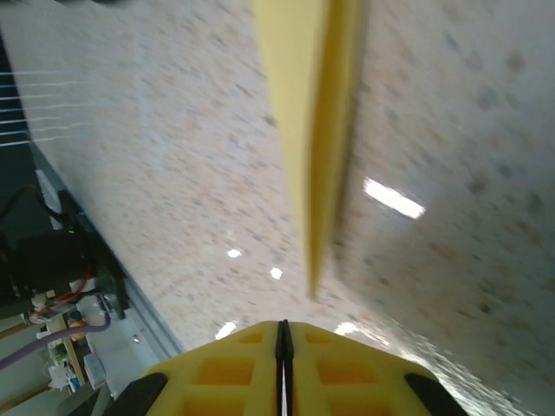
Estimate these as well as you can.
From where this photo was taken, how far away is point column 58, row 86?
308 millimeters.

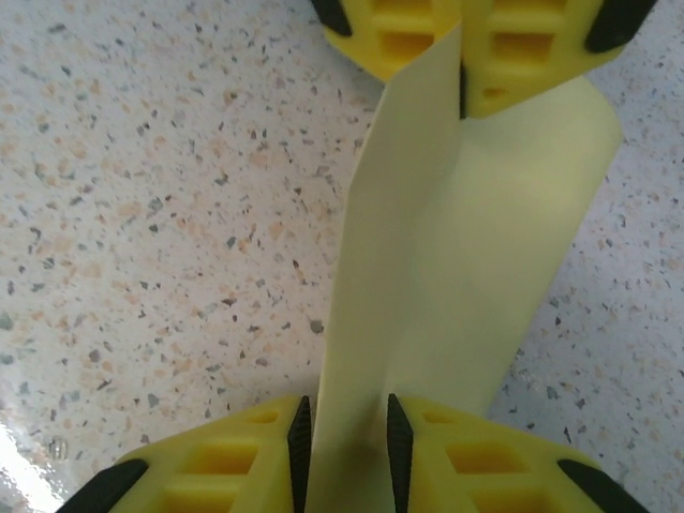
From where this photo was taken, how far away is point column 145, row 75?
114 millimeters.

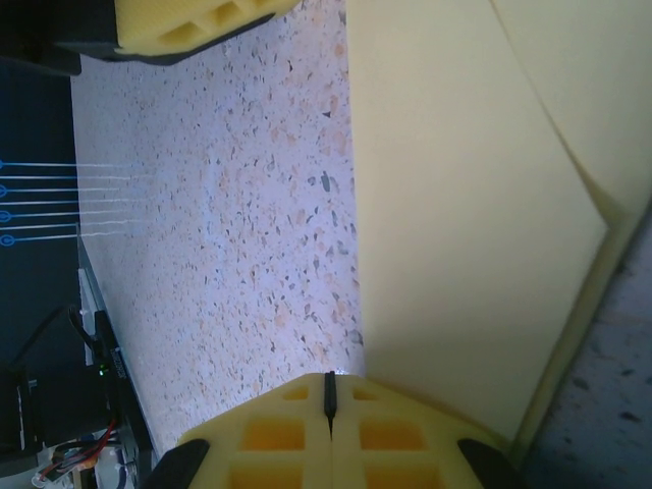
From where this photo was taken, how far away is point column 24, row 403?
337 millimeters.

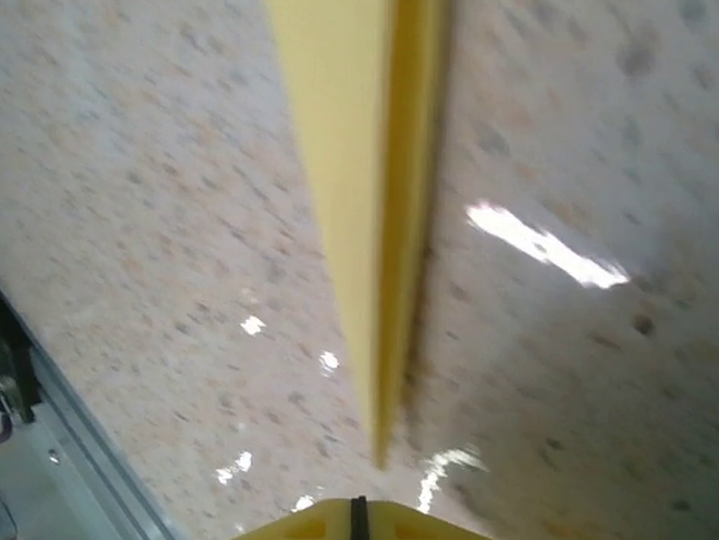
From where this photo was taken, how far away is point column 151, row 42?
124 millimeters.

